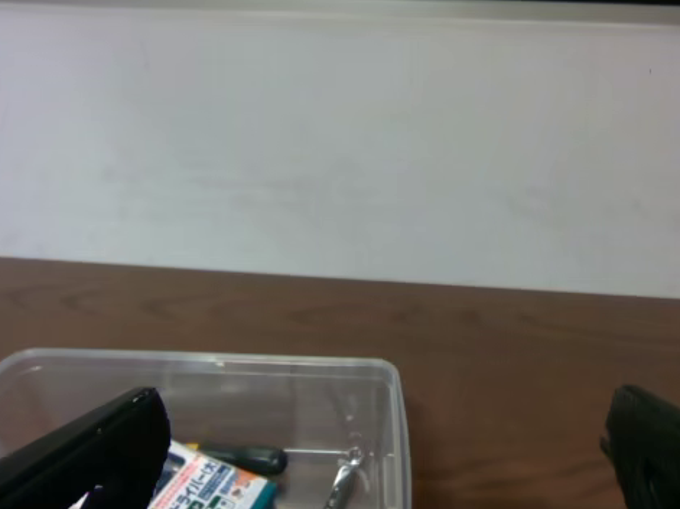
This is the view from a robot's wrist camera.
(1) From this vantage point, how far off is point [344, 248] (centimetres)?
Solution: The estimated depth of point [344, 248] from the camera is 66.6 centimeters.
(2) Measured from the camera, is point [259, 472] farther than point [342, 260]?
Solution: Nope.
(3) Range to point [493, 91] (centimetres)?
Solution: Relative to the camera, point [493, 91] sits at a depth of 55.4 centimeters.
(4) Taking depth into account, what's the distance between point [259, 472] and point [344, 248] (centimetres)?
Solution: The distance separating point [259, 472] and point [344, 248] is roughly 34.2 centimeters.
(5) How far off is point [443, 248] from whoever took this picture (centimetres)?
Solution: The distance from the camera to point [443, 248] is 65.1 centimeters.
